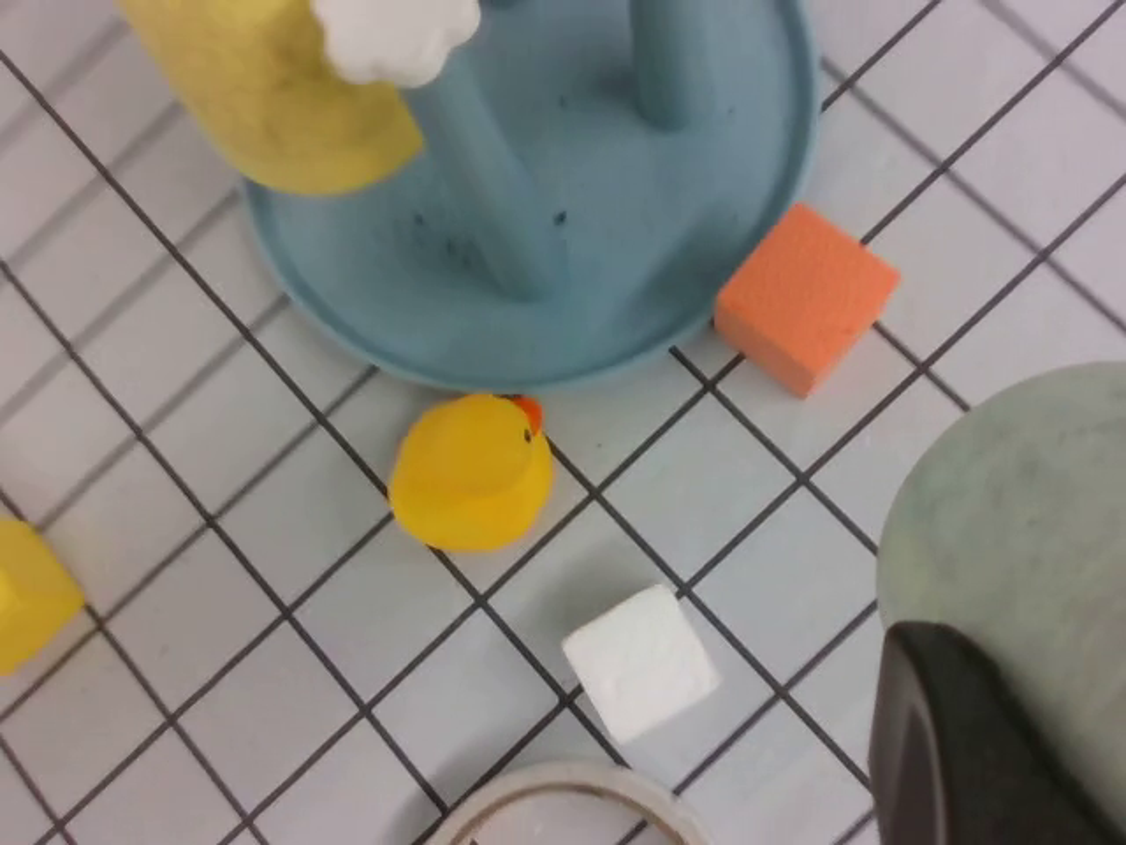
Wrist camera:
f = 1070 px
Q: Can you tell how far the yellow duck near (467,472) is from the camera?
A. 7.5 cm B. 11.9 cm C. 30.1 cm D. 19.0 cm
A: C
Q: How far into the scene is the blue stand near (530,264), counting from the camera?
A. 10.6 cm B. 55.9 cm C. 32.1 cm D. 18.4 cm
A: C
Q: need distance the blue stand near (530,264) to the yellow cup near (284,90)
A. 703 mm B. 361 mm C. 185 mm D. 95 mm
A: D
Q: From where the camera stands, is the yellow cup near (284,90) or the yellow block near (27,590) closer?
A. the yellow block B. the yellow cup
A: B
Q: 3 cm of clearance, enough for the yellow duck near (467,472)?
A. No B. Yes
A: A
